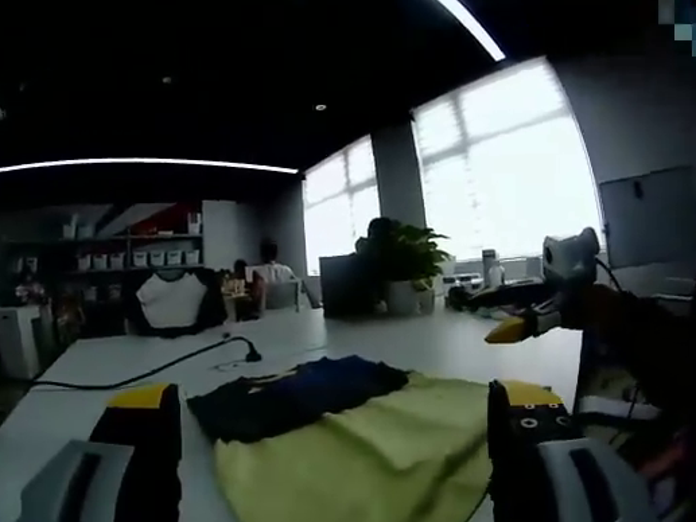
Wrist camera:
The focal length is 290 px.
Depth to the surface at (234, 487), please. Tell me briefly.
The depth of the surface at (234, 487) is 173 mm.
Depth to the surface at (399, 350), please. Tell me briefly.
The depth of the surface at (399, 350) is 605 mm.
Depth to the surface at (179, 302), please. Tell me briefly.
The depth of the surface at (179, 302) is 1044 mm.
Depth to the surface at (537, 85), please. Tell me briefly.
The depth of the surface at (537, 85) is 1739 mm.
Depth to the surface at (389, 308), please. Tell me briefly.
The depth of the surface at (389, 308) is 1106 mm.
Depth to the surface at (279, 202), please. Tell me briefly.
The depth of the surface at (279, 202) is 5334 mm.
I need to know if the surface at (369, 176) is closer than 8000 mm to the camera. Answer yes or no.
yes
